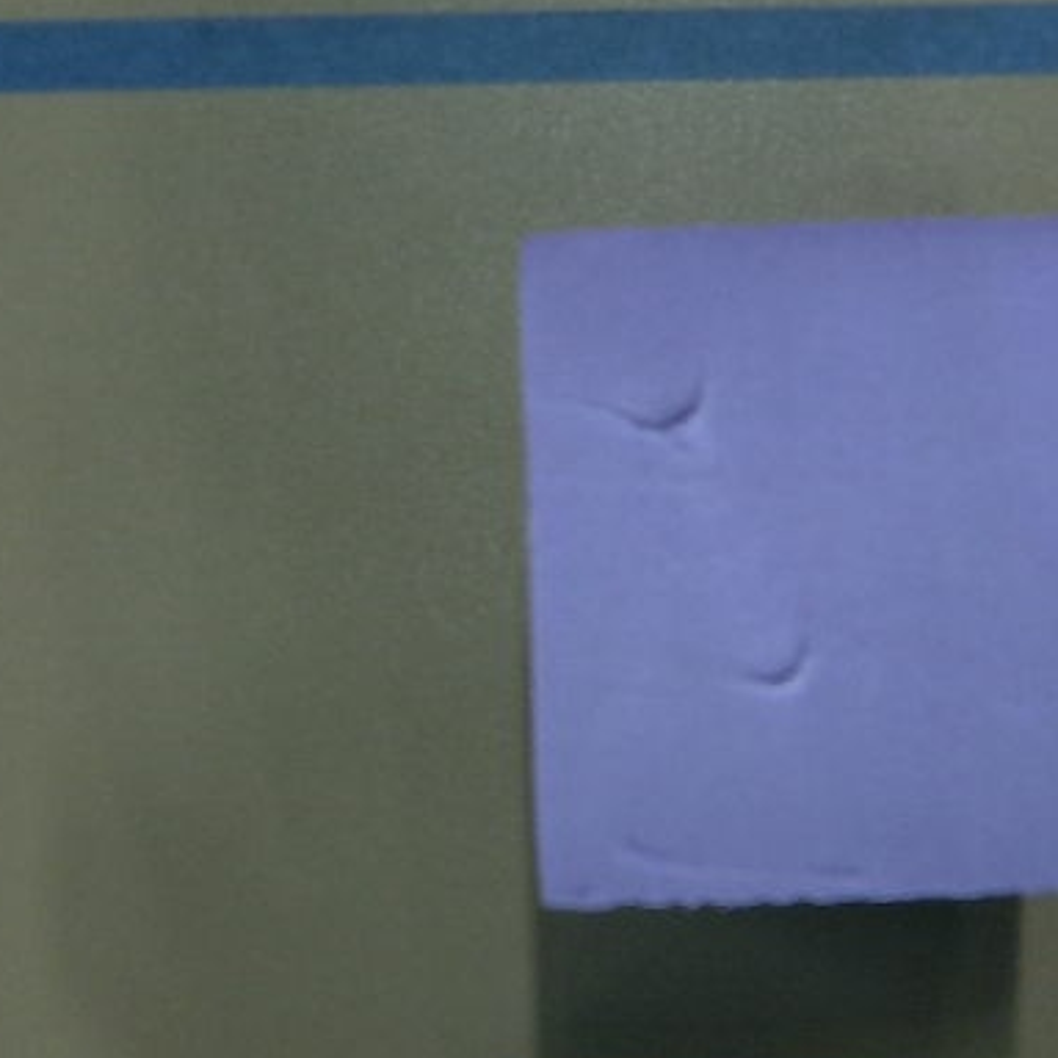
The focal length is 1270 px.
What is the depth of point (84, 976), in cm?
16.9
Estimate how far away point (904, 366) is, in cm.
11.3
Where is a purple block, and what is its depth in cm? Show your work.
Pixel: (877, 570)
Edges: (868, 224), (891, 897)
Size in pixels = √((891 - 868)² + (897 - 224)²) = 673 px
Physical size ≈ 6.0 cm
Distance from the camera = focal length · physical size / size in pixels = 1270 · 6.0 / 673 = 11.3 cm
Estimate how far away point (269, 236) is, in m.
0.175
